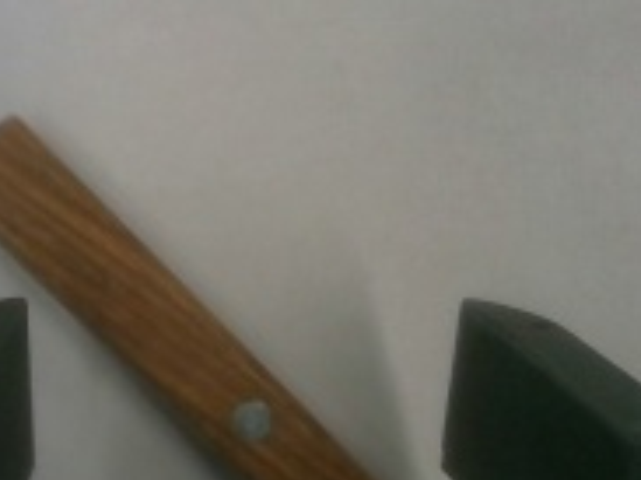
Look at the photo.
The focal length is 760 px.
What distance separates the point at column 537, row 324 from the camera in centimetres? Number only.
9.5
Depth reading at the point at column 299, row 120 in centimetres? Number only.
13.4
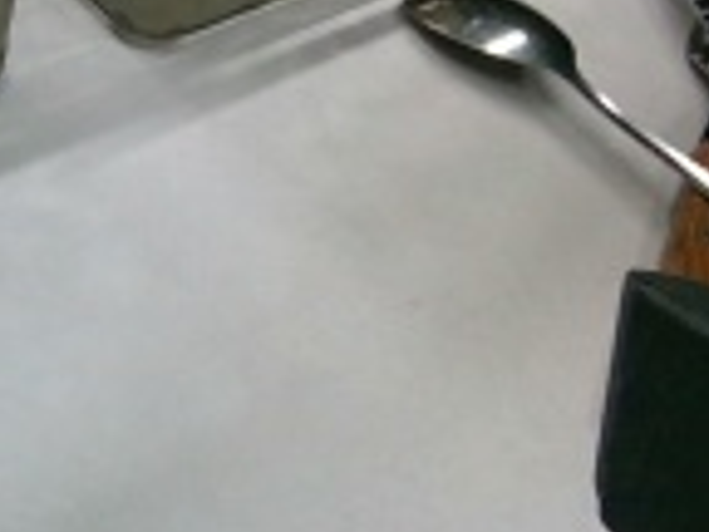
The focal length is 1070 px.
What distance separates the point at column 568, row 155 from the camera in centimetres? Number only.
29.6
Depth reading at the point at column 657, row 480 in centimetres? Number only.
9.6
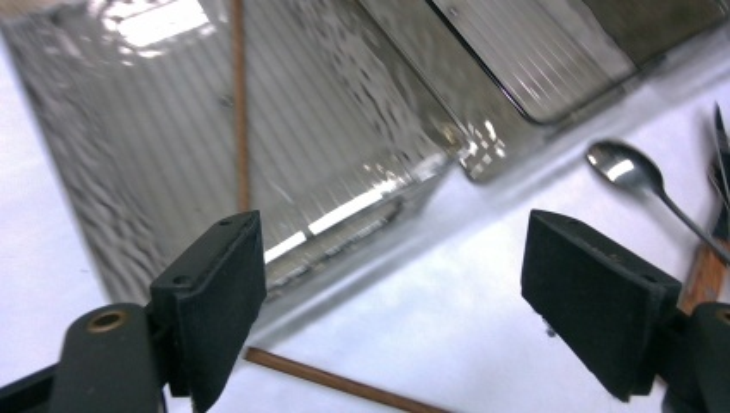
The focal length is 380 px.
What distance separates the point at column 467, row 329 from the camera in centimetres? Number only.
21.2
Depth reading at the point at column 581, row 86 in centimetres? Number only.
27.7
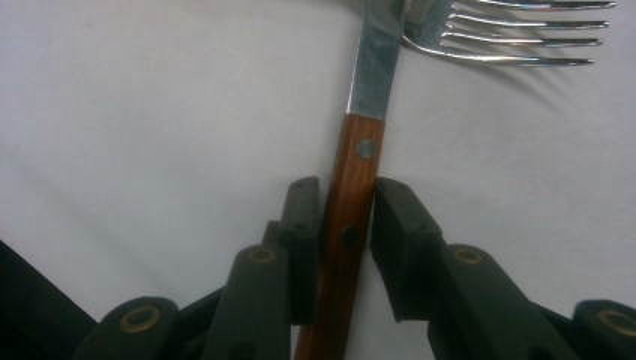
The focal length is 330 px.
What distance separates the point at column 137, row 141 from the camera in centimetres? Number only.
11.2
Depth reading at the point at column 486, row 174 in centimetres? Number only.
11.0
